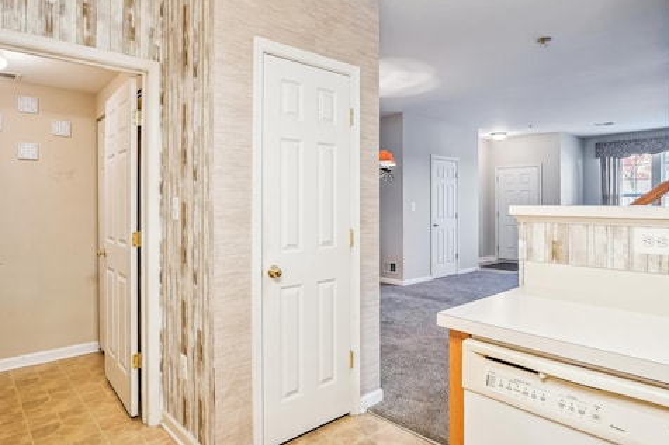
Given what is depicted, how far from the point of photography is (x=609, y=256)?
145 cm

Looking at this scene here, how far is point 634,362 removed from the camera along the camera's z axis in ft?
3.07

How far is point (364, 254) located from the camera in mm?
2645

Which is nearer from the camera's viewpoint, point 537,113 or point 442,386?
point 442,386

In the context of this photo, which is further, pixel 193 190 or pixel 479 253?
pixel 479 253

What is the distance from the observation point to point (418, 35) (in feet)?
12.4

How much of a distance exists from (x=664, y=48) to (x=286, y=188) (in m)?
4.13

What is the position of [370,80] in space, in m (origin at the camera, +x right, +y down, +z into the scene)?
(0.22, -0.87, 2.70)

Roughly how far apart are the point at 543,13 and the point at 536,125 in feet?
16.8

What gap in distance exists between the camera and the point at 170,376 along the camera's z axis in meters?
2.37

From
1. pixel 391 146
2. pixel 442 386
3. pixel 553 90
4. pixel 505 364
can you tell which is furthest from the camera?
pixel 391 146

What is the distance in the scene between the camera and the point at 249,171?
2111 mm

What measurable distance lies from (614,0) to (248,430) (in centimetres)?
374

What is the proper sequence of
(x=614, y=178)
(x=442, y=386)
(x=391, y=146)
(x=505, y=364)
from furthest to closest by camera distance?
(x=614, y=178), (x=391, y=146), (x=442, y=386), (x=505, y=364)

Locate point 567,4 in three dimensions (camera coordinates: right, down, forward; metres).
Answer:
(1.70, -1.59, 3.23)

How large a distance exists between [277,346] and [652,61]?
4826mm

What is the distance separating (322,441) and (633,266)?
1.71 metres

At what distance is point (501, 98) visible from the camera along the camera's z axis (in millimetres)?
6028

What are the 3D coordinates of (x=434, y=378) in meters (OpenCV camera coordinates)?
(0.73, 1.14, 3.09)

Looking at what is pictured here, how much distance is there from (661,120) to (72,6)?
891cm

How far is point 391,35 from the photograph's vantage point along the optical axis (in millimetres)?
3800

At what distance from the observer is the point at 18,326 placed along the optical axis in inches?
135

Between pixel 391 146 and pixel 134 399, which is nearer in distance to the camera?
pixel 134 399
